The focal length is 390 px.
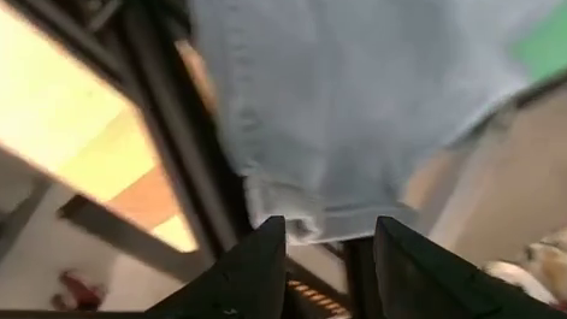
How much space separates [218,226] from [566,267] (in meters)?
1.92

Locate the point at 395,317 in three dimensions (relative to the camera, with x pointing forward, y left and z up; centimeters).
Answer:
(8.7, -2.5, -3.5)

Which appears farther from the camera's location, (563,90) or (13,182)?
(13,182)

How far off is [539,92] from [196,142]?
0.743 feet

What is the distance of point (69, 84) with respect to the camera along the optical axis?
9.76 inches

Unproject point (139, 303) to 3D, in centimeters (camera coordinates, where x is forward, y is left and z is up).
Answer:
(198.8, 74.6, -74.5)

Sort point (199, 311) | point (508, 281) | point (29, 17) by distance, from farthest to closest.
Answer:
1. point (508, 281)
2. point (29, 17)
3. point (199, 311)

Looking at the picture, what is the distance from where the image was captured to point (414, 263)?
7.5 cm

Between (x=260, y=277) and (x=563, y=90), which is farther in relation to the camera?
(x=563, y=90)

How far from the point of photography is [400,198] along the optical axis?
11.16 inches

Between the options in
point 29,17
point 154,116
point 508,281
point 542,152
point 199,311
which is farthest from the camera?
point 508,281

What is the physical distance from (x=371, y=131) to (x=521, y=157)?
49.23 inches

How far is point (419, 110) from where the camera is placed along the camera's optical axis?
0.24 m

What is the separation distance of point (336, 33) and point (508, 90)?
9.9cm

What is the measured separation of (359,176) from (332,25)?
0.340 feet

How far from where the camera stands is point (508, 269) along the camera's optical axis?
1.71m

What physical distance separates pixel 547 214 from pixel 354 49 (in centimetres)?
161.9

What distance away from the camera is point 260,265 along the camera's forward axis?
0.07 m

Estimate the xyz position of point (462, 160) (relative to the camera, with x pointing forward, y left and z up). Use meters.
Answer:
(0.256, -0.118, -0.001)

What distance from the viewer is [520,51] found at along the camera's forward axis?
231mm

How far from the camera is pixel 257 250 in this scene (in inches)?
3.15

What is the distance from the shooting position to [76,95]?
25.4cm

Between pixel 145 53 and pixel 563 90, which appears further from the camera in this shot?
pixel 563 90
